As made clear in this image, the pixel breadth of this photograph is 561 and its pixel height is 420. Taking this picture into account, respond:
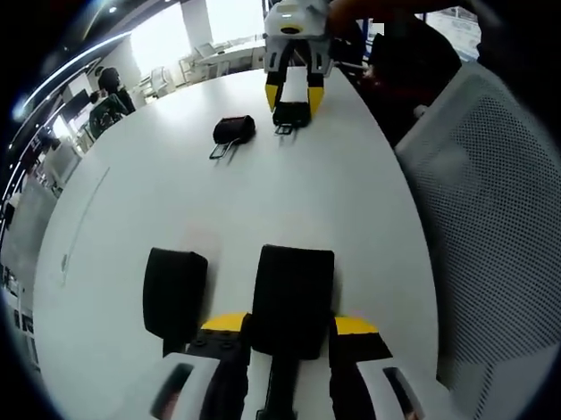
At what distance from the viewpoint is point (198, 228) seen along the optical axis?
0.558 ft

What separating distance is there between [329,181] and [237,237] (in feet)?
0.344

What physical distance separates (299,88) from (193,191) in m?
0.308

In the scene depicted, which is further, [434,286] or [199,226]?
[199,226]

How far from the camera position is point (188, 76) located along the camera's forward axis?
9.379 feet

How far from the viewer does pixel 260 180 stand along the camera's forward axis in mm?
195

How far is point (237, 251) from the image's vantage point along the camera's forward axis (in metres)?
0.153

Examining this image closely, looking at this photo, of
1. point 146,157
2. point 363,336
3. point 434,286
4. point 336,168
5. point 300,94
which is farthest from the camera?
point 300,94

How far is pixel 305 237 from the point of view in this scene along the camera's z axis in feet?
0.506

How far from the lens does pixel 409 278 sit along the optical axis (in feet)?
0.402

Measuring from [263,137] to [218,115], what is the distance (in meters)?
0.134

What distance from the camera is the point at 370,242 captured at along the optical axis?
145 millimetres

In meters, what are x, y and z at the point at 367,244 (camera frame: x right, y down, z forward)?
(0.073, 0.028, 0.145)

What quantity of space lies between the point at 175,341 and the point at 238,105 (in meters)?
0.366

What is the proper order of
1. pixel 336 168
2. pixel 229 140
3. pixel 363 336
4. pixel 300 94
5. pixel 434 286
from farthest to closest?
pixel 300 94
pixel 229 140
pixel 336 168
pixel 434 286
pixel 363 336

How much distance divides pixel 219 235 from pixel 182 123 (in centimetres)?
28.3

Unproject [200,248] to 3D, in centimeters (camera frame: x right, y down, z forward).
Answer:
(-7.3, 3.4, 15.8)

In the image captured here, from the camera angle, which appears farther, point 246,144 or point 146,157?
point 146,157

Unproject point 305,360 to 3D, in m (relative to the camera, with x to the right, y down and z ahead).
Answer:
(0.016, 0.105, 0.100)

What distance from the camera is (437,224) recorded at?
15.0 centimetres

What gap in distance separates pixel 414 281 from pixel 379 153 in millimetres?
156

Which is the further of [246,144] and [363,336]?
[246,144]

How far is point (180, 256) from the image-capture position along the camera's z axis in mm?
125
